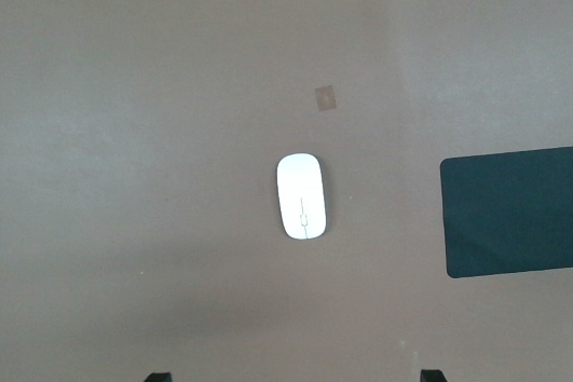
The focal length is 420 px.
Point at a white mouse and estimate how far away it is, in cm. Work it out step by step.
Location: (298, 173)
Edges: (296, 153), (306, 239)
Apparent size = sqrt((306 - 296)^2 + (239 - 153)^2) = 87 px
True size: about 11.3 cm
Depth = focal length * true size / apparent size = 420 * 11.3 / 87 = 54.6 cm
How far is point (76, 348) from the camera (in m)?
0.60
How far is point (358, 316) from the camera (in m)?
0.58
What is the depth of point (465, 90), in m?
0.54
